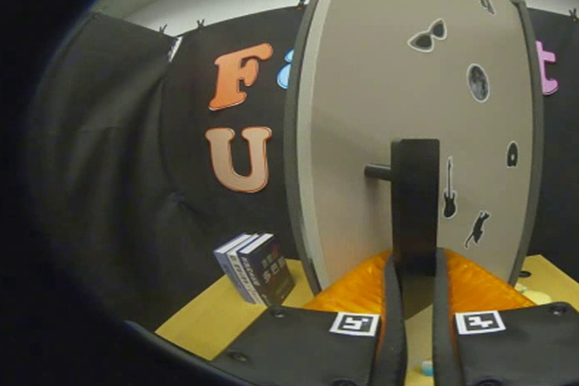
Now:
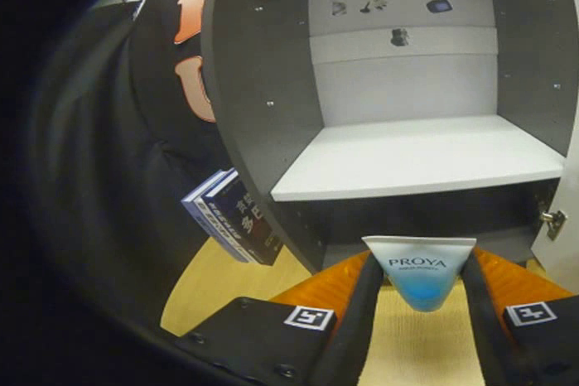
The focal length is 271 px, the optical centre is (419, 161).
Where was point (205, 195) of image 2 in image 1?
[239, 251]
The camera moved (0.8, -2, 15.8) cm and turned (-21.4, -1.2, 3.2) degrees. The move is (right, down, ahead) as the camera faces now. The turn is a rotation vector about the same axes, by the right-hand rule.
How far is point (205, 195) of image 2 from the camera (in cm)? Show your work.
In image 1: (239, 251)
Lens distortion: too large to triangulate
Depth ≈ 39.6 cm
